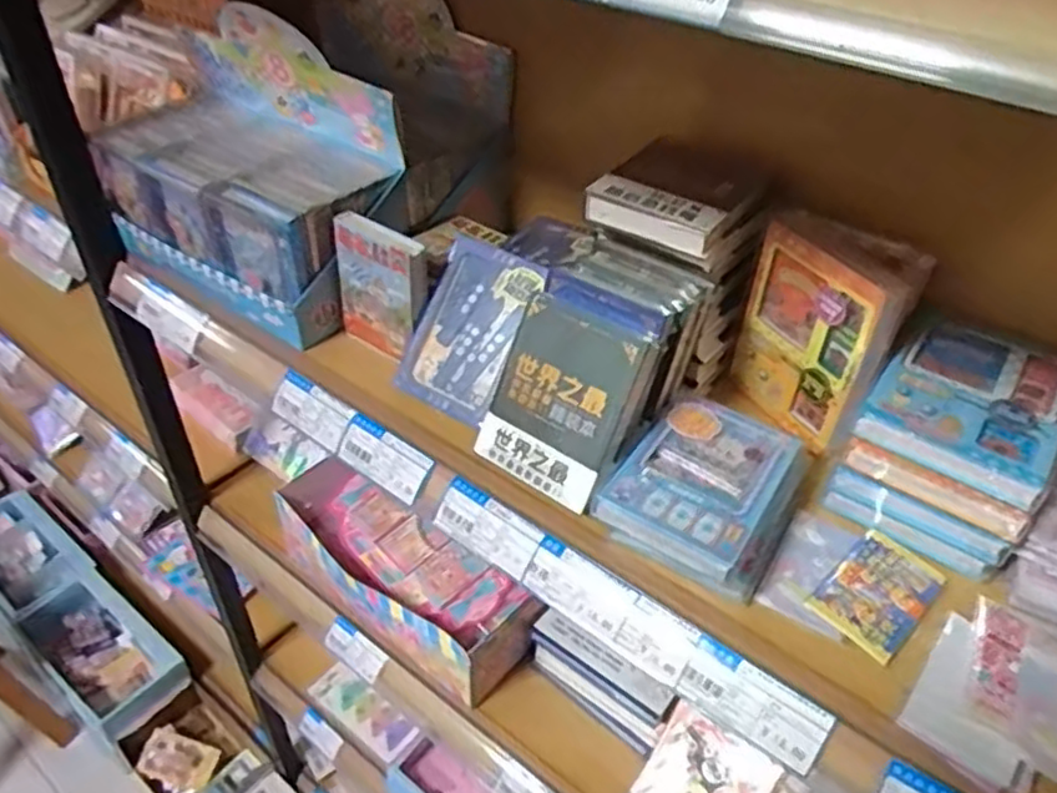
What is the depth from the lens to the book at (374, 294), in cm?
60.0
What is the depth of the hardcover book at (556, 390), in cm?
50.3
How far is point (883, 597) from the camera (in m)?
0.469
